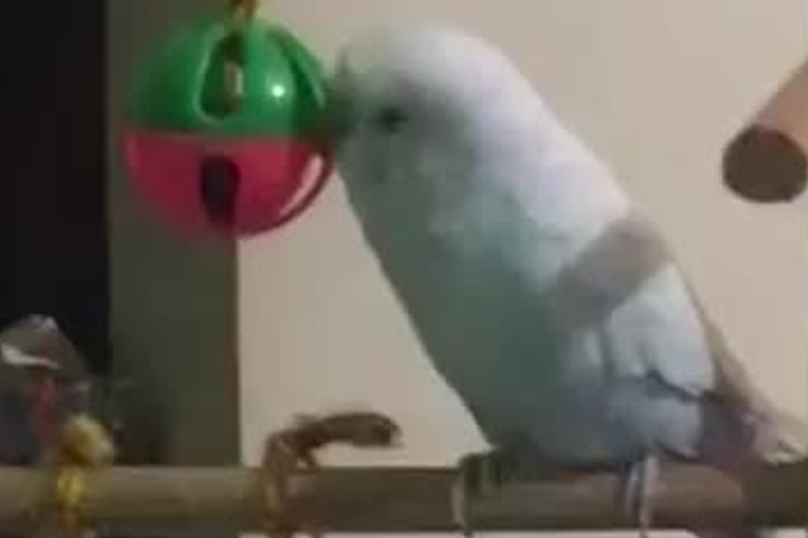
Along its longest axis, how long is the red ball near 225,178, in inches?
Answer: I make the red ball near 225,178 about 1.5 inches.
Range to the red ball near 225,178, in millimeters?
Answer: Looks like 762 millimeters.
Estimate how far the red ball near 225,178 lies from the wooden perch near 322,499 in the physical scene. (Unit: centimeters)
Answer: It's about 6.8 centimeters.
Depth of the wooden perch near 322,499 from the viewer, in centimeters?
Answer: About 78.1 centimeters.
